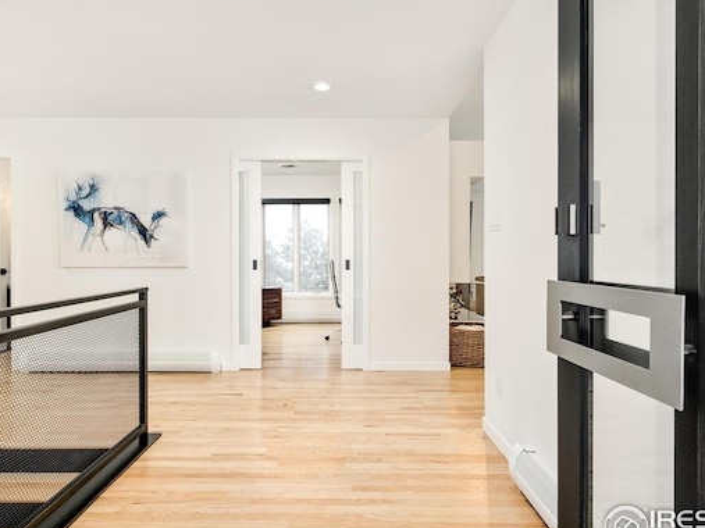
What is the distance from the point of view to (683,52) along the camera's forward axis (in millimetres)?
781

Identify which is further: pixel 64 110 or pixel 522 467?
pixel 64 110

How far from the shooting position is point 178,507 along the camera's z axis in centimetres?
211

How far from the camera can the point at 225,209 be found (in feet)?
16.2

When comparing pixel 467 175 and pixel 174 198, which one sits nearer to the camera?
pixel 174 198

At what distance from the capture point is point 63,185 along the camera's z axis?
15.8 ft

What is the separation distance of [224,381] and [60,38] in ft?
9.21

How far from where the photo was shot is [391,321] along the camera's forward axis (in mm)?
4995

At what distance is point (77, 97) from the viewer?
424 centimetres

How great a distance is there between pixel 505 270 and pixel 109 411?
217 cm

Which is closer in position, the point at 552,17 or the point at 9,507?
the point at 9,507

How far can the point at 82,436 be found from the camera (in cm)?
226

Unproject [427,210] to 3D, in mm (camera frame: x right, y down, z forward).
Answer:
(703, -502, 5018)

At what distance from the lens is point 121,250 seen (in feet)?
15.9

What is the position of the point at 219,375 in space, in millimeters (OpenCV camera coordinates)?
(-1216, 1019, 4700)

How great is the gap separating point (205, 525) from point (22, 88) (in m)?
3.66

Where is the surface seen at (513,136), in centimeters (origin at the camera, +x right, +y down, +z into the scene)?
(81, -64, 271)

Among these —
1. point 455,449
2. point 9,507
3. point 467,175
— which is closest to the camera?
point 9,507

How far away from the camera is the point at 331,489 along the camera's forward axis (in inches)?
90.8

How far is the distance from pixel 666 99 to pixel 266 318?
8.11 metres

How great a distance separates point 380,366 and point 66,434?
3189mm

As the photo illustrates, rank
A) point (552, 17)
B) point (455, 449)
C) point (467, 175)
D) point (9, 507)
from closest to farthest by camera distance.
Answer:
1. point (9, 507)
2. point (552, 17)
3. point (455, 449)
4. point (467, 175)

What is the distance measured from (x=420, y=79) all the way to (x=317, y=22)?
1.19m
